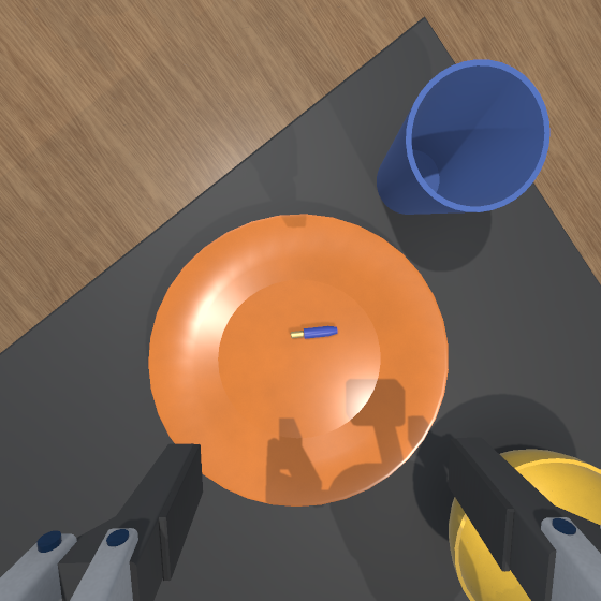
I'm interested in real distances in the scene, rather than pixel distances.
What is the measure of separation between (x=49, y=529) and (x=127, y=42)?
108.8cm

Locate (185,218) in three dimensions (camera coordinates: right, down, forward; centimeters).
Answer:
(-9.3, -6.6, 29.8)

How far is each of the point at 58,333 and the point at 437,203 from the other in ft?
0.993

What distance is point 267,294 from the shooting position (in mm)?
303

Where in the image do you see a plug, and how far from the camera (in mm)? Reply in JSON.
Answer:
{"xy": [314, 332], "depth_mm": 300}

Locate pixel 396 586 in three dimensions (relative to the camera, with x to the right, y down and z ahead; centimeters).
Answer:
(8.9, 26.4, 34.3)

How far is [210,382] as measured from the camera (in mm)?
307

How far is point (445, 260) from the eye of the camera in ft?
1.015

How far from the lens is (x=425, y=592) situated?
34.4cm

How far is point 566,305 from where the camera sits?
31.7 cm

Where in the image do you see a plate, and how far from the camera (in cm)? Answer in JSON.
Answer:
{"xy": [301, 389], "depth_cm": 31.4}

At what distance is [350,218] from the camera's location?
0.303 m

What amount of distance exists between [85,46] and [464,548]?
49.99 inches

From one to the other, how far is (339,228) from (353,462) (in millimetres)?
194

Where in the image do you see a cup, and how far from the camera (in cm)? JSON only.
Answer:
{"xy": [467, 143], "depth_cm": 25.2}

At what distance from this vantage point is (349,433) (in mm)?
317

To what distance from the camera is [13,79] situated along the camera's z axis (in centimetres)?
95.1

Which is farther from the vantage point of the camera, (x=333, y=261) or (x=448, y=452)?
(x=448, y=452)

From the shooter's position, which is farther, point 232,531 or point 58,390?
point 232,531
